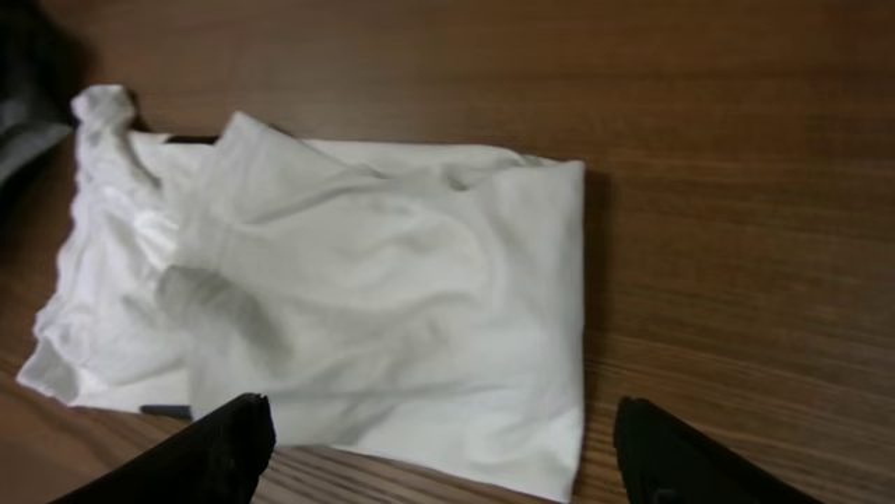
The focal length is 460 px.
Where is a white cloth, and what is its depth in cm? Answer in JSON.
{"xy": [368, 298], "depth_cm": 24.6}
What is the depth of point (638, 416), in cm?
8.5
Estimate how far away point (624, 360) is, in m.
0.228
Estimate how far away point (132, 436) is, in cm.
35.2
